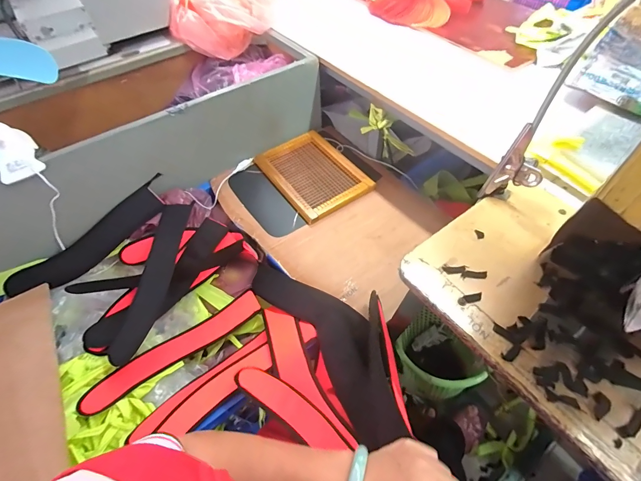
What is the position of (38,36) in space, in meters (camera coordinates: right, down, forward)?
(-0.647, -0.467, 0.723)

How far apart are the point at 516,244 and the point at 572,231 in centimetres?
9.9

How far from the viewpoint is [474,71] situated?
883mm

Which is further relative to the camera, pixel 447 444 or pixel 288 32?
pixel 288 32

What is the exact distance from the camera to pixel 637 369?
0.41 metres

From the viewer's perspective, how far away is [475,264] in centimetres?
51.4

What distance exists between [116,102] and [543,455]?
5.532 feet

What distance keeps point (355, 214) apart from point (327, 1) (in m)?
0.81

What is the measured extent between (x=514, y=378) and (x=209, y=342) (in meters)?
0.66

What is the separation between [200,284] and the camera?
863 millimetres

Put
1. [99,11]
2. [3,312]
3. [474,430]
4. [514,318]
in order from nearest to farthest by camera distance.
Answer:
[514,318] → [3,312] → [474,430] → [99,11]

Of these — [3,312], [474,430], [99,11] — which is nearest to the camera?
[3,312]

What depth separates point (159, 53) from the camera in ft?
3.27

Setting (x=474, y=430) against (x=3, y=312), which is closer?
(x=3, y=312)

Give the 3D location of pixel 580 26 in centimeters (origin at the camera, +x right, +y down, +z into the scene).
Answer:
(65.9, -54.3, 80.1)

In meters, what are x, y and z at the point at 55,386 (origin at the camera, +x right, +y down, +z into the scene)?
(-0.553, 0.305, 0.658)

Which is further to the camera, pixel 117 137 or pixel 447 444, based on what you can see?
pixel 447 444

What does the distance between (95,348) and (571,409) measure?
0.90 metres

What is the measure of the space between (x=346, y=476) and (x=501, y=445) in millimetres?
886

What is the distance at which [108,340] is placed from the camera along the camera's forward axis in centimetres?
74.8

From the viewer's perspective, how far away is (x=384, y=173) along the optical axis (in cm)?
100.2

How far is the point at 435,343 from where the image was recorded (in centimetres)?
102.9

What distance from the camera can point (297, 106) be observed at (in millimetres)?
985
